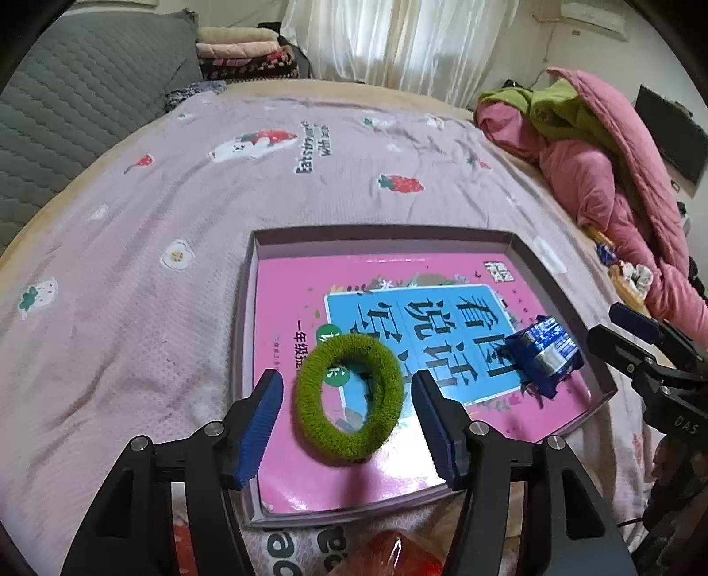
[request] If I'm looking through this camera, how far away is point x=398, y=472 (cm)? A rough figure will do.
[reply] Approximately 14cm.
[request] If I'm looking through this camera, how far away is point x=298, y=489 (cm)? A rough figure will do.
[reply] Approximately 13cm.
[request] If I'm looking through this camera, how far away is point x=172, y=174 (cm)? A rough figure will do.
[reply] Approximately 31cm.
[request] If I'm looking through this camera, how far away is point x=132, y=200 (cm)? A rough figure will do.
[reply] Approximately 27cm.
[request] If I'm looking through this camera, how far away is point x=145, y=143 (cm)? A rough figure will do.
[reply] Approximately 39cm.
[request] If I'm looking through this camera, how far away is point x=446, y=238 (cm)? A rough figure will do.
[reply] Approximately 28cm.
